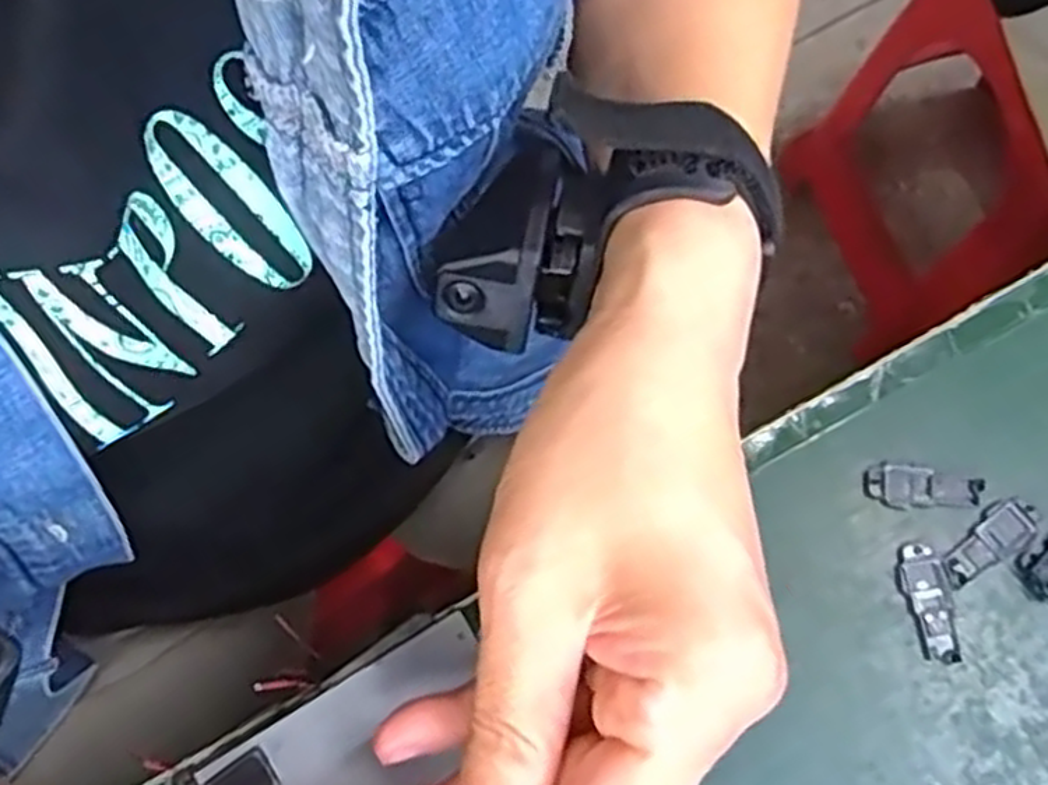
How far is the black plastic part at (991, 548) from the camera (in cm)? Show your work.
Edge pixels: (944, 563), (1036, 512)
True span ≈ 3.7 cm
Apparent span = √((1036 - 944)² + (563 - 512)²) = 105 px
Focal length ≈ 950 px
Distance = focal length × true span / apparent span = 950 × 3.7 / 105 = 33.5 cm
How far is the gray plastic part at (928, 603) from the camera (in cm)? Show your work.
Edge pixels: (908, 542), (954, 663)
True span ≈ 4.4 cm
Apparent span = √((954 - 908)² + (663 - 542)²) = 129 px
Distance = focal length × true span / apparent span = 950 × 4.4 / 129 = 32.4 cm
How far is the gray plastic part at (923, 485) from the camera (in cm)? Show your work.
Edge pixels: (862, 481), (984, 489)
True span ≈ 4.4 cm
Apparent span = √((984 - 862)² + (489 - 481)²) = 122 px
Distance = focal length × true span / apparent span = 950 × 4.4 / 122 = 34.3 cm
